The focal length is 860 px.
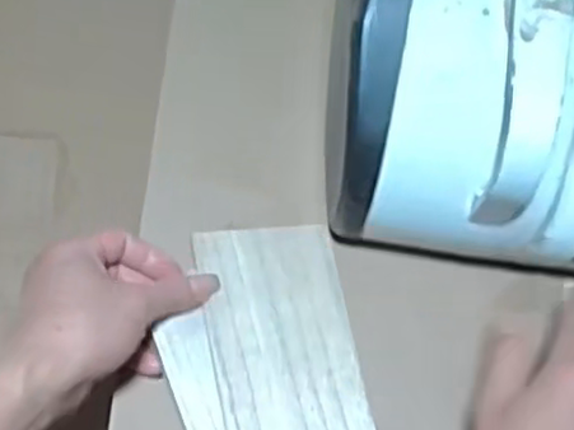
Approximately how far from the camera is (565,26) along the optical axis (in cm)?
49.3

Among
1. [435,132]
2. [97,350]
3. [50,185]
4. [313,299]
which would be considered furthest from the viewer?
[50,185]

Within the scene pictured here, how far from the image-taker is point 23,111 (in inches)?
30.36

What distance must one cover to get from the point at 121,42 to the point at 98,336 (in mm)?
380

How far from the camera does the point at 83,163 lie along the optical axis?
2.472 feet

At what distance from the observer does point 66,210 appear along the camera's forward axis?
74.3cm

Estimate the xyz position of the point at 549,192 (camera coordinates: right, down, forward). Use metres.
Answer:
(0.153, -0.012, 0.528)

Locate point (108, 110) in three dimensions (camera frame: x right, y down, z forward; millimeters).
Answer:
(-160, -94, 765)

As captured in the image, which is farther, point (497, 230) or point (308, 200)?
point (308, 200)

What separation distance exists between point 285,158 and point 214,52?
9.9 centimetres

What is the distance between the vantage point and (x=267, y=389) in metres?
0.540

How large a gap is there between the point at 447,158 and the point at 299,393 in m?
0.171

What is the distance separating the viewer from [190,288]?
0.541 m

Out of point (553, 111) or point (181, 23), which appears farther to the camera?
point (181, 23)

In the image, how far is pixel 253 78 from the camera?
0.651 meters

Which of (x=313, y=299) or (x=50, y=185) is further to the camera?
(x=50, y=185)

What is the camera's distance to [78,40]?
0.784m

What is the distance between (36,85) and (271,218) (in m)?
0.300

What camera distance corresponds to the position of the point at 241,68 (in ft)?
2.143

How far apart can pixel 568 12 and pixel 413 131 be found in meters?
0.102

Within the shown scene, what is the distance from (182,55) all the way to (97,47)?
166 mm

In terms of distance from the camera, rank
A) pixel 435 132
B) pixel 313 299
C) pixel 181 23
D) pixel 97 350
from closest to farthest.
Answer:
pixel 97 350 → pixel 435 132 → pixel 313 299 → pixel 181 23

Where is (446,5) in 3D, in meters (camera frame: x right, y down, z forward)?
(0.088, -0.117, 0.510)
